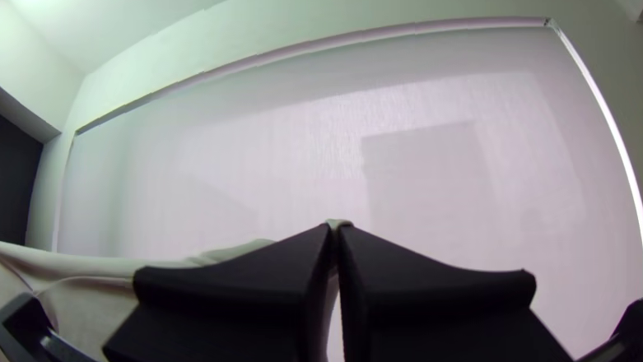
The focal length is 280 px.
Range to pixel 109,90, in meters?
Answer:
Its depth is about 0.882 m.
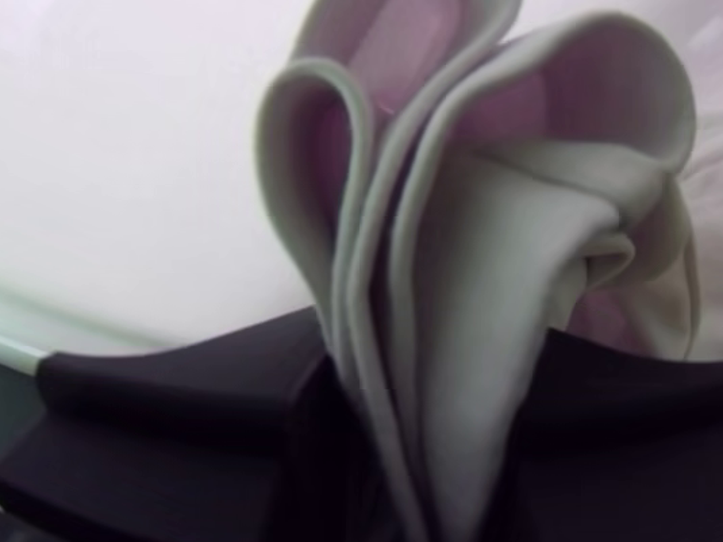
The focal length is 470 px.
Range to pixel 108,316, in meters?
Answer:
Its depth is about 0.748 m.
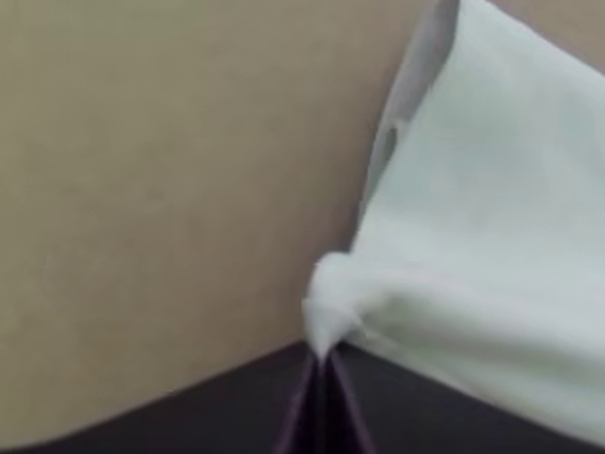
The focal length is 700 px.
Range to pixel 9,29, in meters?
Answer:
Its depth is about 0.168 m.
